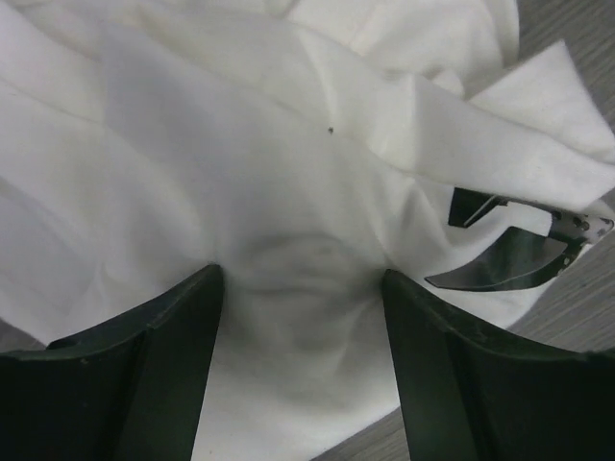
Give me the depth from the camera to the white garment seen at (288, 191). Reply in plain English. The white garment seen at (288, 191) is at a depth of 12.8 centimetres.
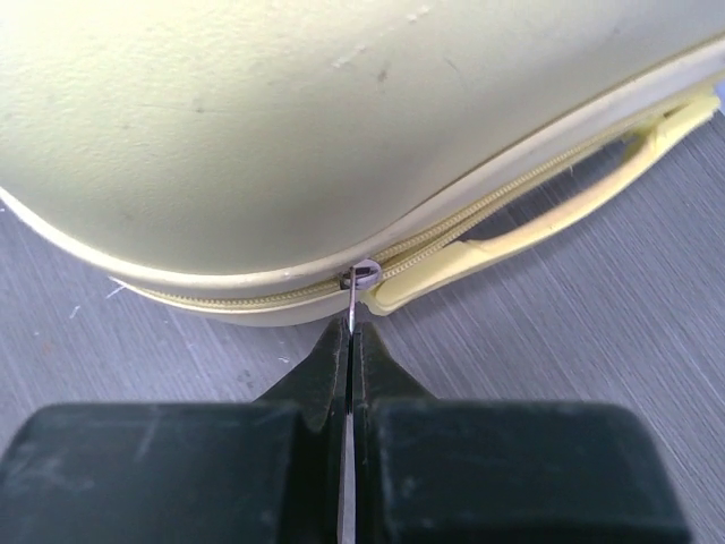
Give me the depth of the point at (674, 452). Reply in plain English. The point at (674, 452) is at a depth of 26.9 centimetres.
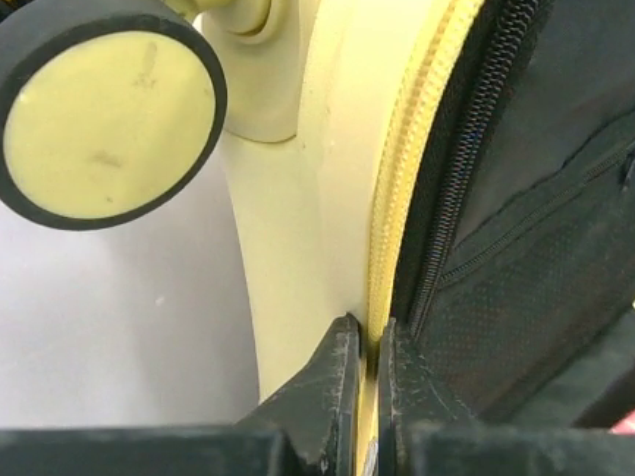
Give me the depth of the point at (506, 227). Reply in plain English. The point at (506, 227) is at a depth of 21.3 centimetres.
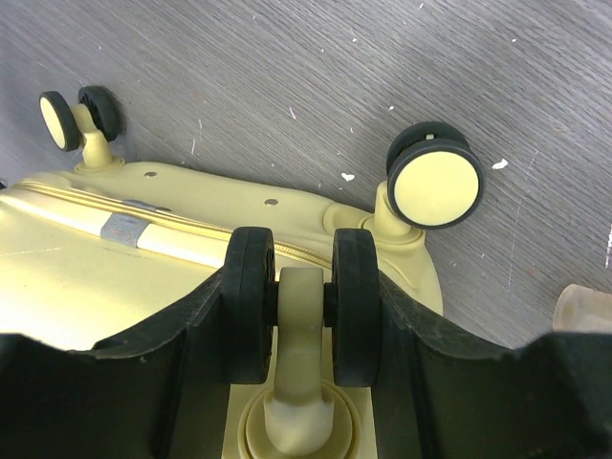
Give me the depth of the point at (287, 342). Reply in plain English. The point at (287, 342) is at a depth of 12.8 centimetres.
